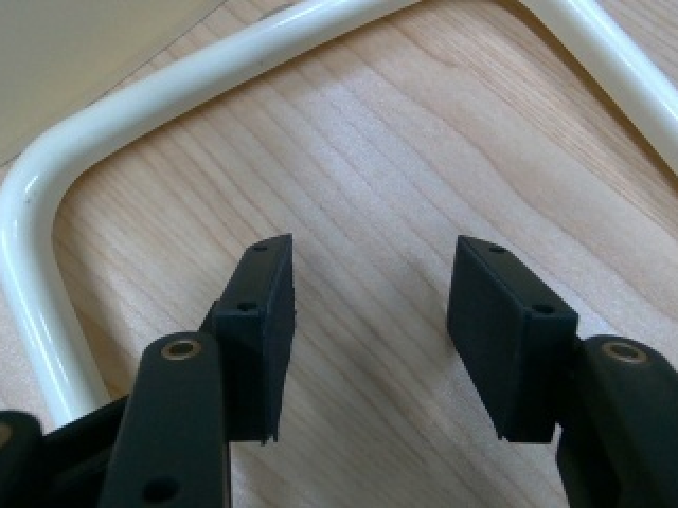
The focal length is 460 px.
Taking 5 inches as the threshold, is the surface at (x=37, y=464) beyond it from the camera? No
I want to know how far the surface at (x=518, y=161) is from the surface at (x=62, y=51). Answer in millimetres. 130 millimetres
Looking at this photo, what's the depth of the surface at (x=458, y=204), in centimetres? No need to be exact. 12 centimetres
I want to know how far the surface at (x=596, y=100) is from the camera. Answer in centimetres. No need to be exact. 13 centimetres
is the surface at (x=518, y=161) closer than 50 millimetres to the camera No
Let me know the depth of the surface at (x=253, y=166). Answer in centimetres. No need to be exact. 12 centimetres
